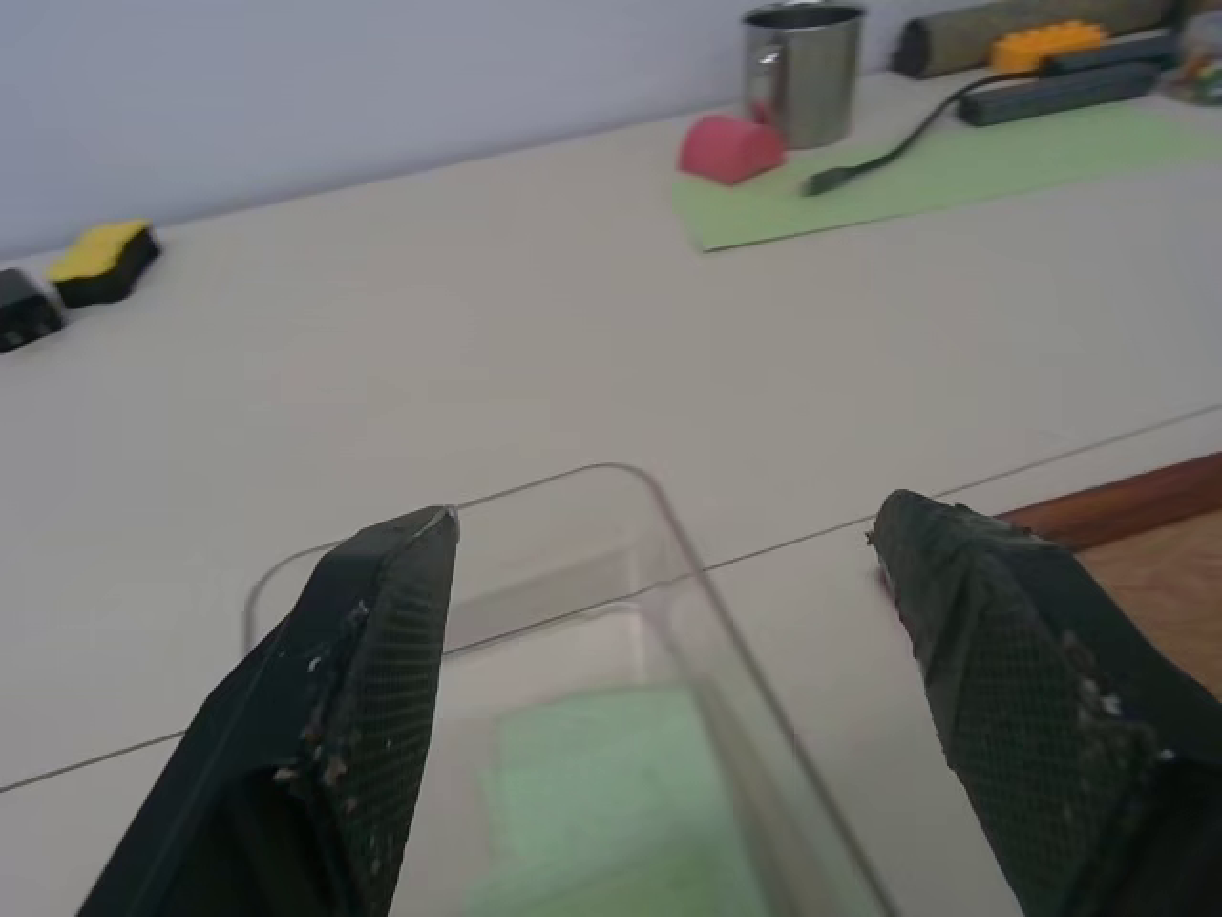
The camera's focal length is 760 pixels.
Side to side, the width of the red pushpin is about 41 mm.
The length of the red pushpin is about 62 mm.
The direct distance between the green note at (x=718, y=214) and the red pushpin at (x=728, y=151) works out to 52 mm.
